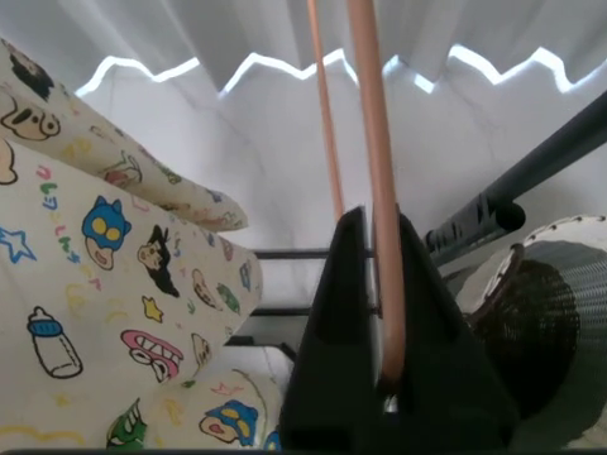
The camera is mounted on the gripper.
the spot at <517, 345> distance from lens:
94.9 centimetres
3D distance between the spot at <517, 345> and the spot at <581, 296>:
19.8 centimetres
depth to the spot at <520, 119>:
106.7 centimetres
camera range to the spot at <256, 25>:
98.5 centimetres
the spot at <536, 54> camera distance:
104.5 centimetres
